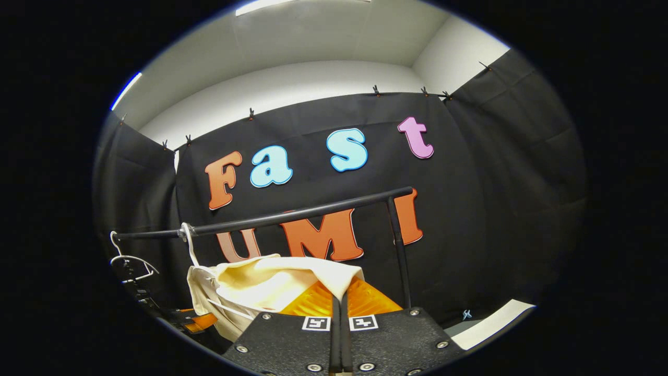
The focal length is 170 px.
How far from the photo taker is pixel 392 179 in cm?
81.5

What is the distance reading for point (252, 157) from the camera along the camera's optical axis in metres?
0.85

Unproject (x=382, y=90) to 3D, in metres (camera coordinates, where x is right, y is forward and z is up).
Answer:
(0.368, 1.040, 0.901)

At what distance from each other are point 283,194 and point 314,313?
77.6cm

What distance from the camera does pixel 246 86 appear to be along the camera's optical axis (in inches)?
39.53

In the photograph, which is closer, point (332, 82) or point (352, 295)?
point (352, 295)

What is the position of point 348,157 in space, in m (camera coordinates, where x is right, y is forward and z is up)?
(0.067, 0.828, 0.197)

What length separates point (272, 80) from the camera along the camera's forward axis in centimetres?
102.4

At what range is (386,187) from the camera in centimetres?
80.6

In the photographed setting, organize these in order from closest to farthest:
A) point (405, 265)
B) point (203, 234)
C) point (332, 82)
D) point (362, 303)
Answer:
point (362, 303) < point (203, 234) < point (405, 265) < point (332, 82)

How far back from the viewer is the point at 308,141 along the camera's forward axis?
0.85 metres

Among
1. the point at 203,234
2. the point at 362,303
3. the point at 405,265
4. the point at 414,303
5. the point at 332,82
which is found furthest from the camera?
the point at 332,82

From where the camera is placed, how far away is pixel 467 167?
844 mm

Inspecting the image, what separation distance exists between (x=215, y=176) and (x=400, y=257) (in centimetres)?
104.5

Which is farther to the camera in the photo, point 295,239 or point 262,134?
point 262,134

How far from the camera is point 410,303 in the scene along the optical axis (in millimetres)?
301

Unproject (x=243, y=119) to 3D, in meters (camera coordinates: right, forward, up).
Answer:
(-0.616, 0.901, 0.548)

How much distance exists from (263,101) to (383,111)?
2.785 ft

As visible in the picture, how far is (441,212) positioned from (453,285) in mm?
649

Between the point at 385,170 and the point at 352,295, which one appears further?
the point at 385,170

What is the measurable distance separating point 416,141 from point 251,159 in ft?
3.15

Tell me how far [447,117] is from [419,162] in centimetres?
56.6

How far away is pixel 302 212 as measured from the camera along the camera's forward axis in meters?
0.28
